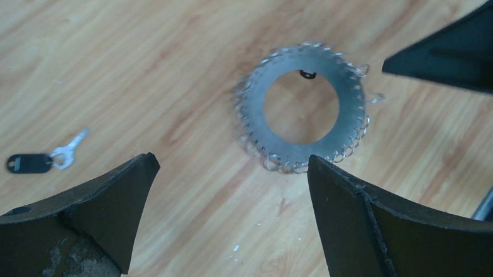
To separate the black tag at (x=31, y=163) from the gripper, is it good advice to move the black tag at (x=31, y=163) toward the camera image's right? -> No.
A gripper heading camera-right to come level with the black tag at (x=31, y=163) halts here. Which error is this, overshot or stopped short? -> Overshot.
